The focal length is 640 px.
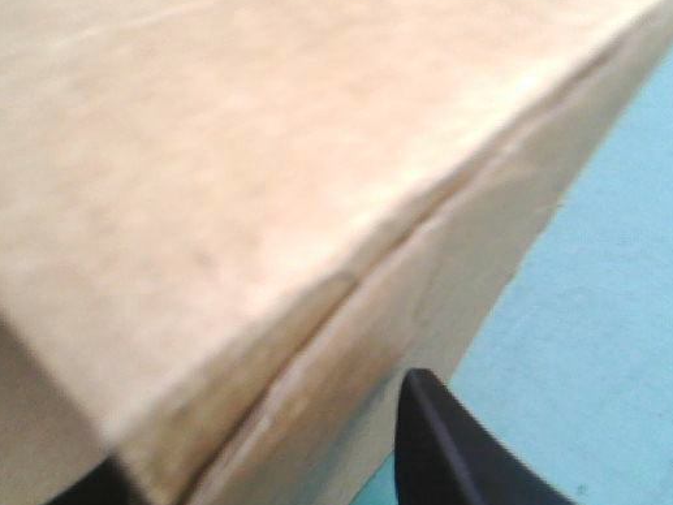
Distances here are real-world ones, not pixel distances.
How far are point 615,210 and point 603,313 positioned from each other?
0.048 m

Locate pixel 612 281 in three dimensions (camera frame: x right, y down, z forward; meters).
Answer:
(0.112, 0.012, 0.269)

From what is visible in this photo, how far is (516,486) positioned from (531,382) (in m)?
0.178

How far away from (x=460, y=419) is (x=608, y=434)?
0.556ft

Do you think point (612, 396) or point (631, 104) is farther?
point (631, 104)

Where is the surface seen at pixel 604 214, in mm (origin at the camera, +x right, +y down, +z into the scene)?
(114, -16, 282)

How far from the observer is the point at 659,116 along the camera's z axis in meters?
0.303

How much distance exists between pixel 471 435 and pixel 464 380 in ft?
0.524

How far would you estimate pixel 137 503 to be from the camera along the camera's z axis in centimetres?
7.4

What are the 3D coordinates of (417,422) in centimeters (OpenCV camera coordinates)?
(1.3, 2.7, 10.2)

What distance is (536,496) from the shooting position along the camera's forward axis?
3.15 inches

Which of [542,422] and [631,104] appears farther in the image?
[631,104]

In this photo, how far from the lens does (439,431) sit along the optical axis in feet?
0.311

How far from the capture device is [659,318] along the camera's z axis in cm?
26.2

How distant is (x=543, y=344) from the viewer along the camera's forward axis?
25.8 centimetres

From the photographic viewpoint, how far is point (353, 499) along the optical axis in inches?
9.14

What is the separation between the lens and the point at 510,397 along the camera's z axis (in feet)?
0.816

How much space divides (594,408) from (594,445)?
1.4 cm

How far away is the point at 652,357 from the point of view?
256 mm

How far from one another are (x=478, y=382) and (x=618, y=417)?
5.1 centimetres
